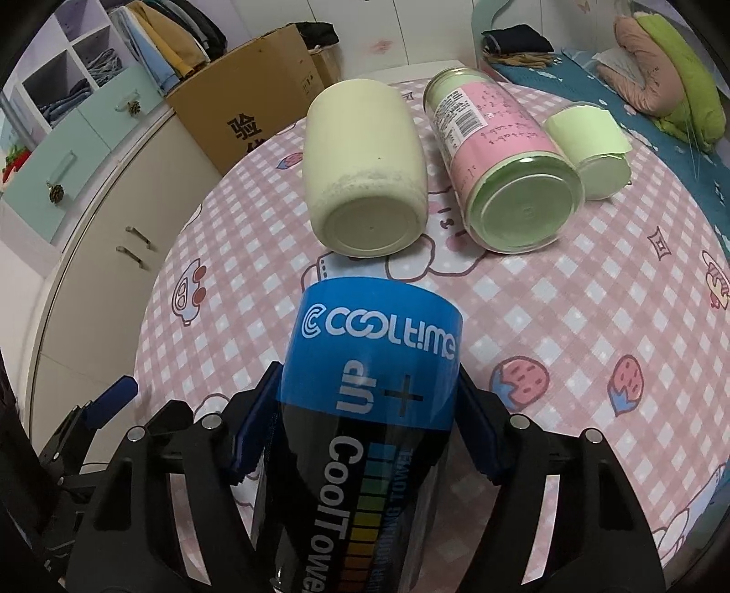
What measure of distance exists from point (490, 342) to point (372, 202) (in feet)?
0.290

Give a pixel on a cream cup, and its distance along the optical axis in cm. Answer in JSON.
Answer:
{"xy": [365, 169], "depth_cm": 11.6}

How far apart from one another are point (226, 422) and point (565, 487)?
109mm

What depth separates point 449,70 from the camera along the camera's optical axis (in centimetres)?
15.5

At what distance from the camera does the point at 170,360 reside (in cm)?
18.3

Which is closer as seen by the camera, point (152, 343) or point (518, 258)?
point (518, 258)

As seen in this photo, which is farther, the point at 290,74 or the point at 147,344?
the point at 290,74

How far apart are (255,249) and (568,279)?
21.9cm

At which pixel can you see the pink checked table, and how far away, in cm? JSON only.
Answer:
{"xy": [570, 329], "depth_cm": 11.7}

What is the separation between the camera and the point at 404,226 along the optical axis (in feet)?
0.455

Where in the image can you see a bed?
(590, 80)

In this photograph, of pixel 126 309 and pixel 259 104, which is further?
pixel 259 104

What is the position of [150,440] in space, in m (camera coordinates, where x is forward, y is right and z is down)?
(0.062, -0.071, 0.049)

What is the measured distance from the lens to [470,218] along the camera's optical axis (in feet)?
0.406

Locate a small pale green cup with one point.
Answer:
[593,151]

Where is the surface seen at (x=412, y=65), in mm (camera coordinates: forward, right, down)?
(1086, 243, -1183)

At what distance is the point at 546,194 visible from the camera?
0.345 feet

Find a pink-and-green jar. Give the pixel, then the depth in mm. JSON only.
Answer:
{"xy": [502, 164], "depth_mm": 98}

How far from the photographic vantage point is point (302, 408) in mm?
74

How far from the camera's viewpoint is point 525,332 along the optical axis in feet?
0.410

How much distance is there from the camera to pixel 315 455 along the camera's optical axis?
0.215 feet

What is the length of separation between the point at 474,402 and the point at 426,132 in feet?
0.760
